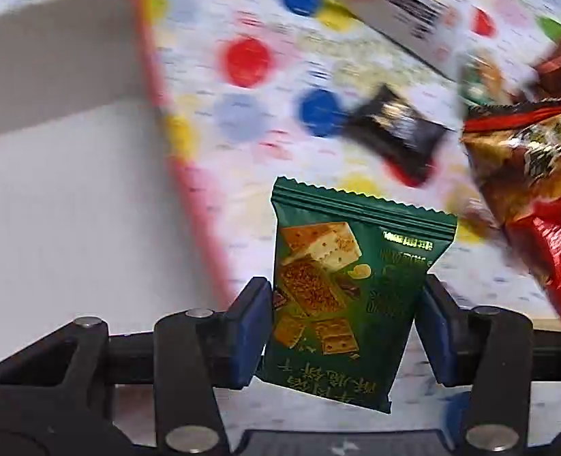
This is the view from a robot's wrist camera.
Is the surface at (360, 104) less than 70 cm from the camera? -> Yep.
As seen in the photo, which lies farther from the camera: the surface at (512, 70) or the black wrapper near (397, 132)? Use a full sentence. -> As for the surface at (512, 70) and the black wrapper near (397, 132), the farther away is the surface at (512, 70).
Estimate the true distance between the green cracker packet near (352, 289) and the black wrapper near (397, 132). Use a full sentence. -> The actual distance between the green cracker packet near (352, 289) and the black wrapper near (397, 132) is close to 23.7 cm.
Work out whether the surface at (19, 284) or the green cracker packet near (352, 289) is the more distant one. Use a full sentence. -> Seen from the camera, of the surface at (19, 284) and the green cracker packet near (352, 289) the further one is the surface at (19, 284).
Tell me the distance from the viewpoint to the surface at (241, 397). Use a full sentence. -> From the viewpoint of this photo, the surface at (241, 397) is 30.1 cm away.
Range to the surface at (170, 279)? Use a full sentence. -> From where the picture was taken, the surface at (170, 279) is about 32.3 cm away.
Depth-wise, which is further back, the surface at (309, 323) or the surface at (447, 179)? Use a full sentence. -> Out of the surface at (309, 323) and the surface at (447, 179), the one further from the camera is the surface at (447, 179).
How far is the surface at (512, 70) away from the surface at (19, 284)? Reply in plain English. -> Straight-line distance, the surface at (512, 70) to the surface at (19, 284): 44.9 cm.
